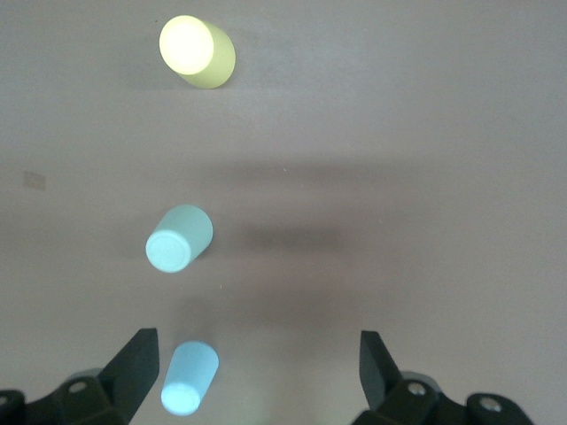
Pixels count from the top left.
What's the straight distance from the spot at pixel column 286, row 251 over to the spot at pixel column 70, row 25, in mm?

403 millimetres

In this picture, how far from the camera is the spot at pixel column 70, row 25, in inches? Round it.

17 inches

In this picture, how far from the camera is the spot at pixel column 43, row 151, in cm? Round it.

47 centimetres

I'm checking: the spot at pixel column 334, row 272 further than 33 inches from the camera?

no

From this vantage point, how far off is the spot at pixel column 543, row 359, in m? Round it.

0.55 metres

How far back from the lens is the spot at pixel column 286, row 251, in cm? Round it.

50 centimetres

